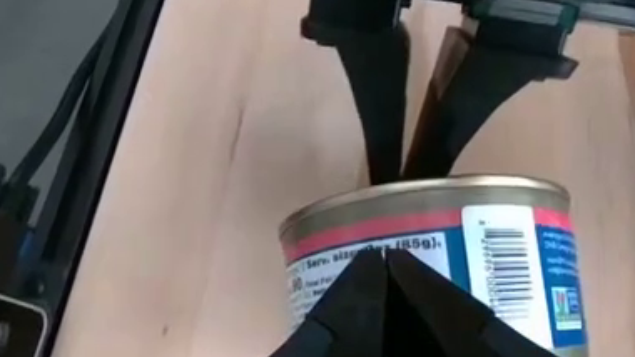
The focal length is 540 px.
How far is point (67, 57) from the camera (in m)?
1.273
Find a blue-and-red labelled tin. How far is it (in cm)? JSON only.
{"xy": [485, 226], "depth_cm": 12.3}
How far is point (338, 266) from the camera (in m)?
0.131
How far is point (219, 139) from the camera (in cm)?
22.9
